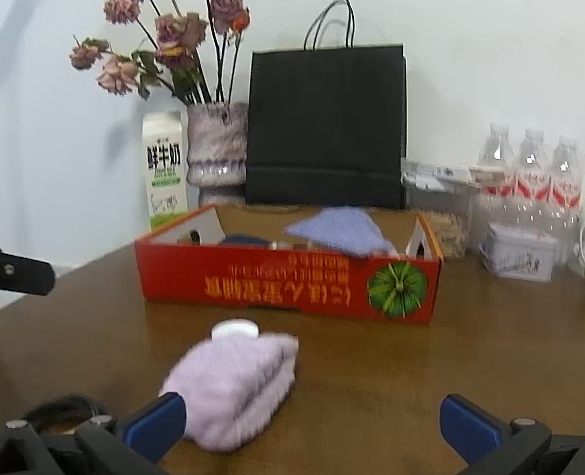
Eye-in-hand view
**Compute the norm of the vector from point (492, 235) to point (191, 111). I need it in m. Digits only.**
0.527

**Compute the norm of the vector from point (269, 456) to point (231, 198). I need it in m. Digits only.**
0.522

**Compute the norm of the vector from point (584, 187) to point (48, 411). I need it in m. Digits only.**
0.786

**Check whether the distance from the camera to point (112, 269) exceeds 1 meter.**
No

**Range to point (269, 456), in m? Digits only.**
0.207

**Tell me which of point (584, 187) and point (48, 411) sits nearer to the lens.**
point (48, 411)

